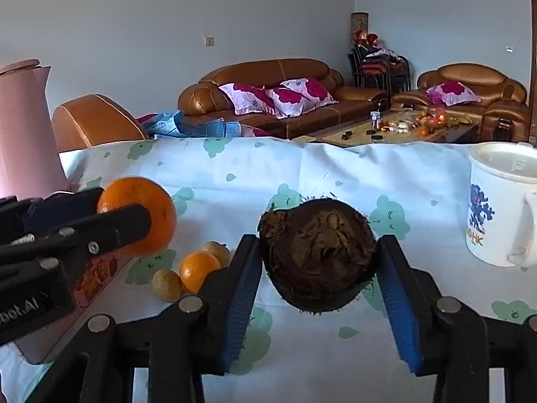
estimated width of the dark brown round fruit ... 3.9 centimetres.
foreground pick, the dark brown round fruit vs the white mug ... The dark brown round fruit.
